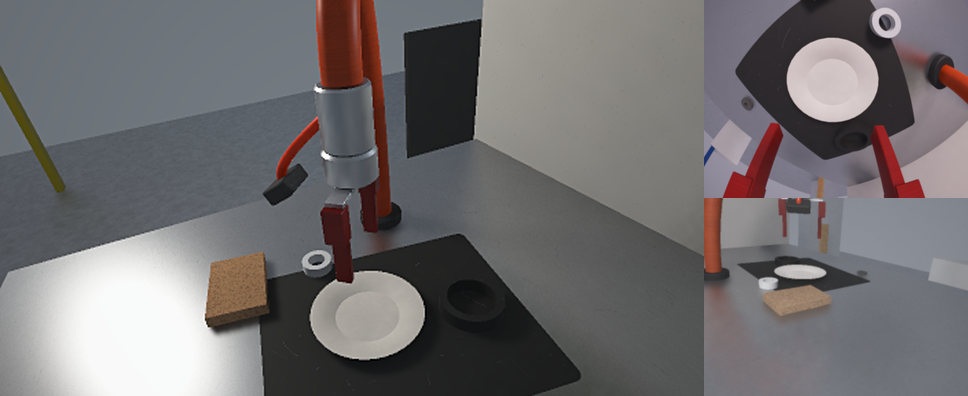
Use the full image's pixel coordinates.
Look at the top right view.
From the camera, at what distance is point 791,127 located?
12.06 inches

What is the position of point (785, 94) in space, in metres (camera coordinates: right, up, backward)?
(-0.114, 0.010, -0.252)

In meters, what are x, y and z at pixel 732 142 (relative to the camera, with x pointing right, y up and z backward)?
(-1.217, -0.512, -0.950)

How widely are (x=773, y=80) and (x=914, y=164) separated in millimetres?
675

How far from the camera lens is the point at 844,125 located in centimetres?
29.4

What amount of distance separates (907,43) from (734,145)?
1.671 m

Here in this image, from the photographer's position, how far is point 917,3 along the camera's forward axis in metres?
0.140

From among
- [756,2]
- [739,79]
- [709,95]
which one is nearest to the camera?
[756,2]

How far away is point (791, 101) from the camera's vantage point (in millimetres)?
261

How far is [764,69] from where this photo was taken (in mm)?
220

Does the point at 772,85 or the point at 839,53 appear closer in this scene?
the point at 839,53

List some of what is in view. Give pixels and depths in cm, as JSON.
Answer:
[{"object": "gear", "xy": [745, 105], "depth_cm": 26.2}, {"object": "plate", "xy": [832, 79], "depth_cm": 23.0}]

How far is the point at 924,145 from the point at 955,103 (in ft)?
0.715

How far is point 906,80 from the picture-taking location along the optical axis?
0.231 metres

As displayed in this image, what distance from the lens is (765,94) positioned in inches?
9.88

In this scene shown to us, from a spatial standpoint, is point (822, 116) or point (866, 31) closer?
point (866, 31)

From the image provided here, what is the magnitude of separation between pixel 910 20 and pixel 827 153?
17.12 inches

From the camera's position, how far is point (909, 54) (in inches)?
7.90
